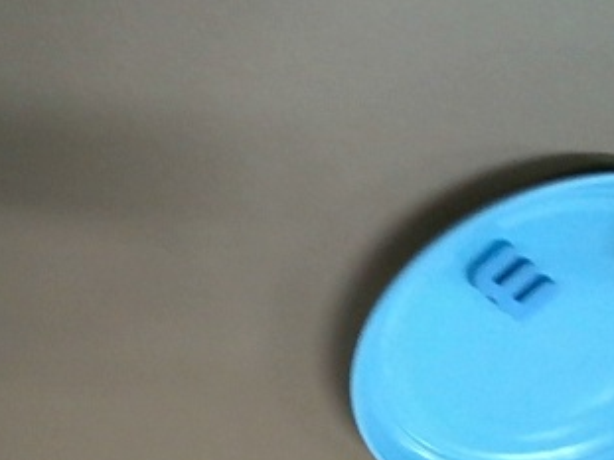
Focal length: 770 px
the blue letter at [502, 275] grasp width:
2.3cm
